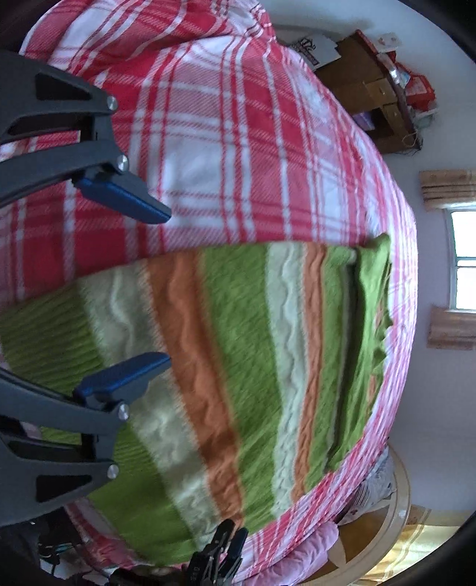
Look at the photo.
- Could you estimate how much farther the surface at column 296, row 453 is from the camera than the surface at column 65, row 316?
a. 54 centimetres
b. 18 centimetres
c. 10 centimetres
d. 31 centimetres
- c
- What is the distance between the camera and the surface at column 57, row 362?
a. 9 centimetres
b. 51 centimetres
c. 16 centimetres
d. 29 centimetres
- a
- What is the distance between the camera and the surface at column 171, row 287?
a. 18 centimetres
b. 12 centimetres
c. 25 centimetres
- b
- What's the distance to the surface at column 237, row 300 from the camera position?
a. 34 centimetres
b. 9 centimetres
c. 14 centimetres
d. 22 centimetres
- c
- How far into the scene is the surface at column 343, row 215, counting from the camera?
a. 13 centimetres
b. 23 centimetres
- b
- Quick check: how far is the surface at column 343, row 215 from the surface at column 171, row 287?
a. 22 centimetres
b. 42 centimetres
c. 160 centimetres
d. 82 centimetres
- a
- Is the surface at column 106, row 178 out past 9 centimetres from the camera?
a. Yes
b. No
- b
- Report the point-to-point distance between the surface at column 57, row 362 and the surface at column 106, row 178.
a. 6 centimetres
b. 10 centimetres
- b
